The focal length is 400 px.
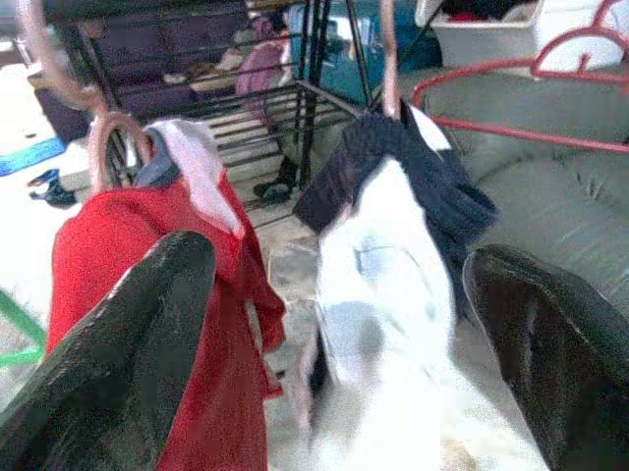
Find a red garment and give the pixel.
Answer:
(94, 253)

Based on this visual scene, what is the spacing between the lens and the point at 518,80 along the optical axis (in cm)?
86.3

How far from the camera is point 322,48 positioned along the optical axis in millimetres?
1062

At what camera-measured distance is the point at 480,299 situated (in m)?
0.096

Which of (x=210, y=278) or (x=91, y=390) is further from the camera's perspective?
(x=210, y=278)

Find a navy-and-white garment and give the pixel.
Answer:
(393, 256)

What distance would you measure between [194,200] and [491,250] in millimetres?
248

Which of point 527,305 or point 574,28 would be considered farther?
point 574,28

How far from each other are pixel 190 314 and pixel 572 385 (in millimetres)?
71

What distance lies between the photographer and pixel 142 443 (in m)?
0.066

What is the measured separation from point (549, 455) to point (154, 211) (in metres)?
0.252

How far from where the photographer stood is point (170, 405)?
7.5 cm

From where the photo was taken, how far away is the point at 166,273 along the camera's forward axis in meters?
0.076

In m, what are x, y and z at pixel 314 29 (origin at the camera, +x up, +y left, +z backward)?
(0.535, 0.010, -1.029)

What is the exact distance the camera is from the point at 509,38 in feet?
2.792

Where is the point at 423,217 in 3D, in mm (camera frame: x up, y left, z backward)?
(13, -76, -291)

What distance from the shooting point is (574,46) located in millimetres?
807
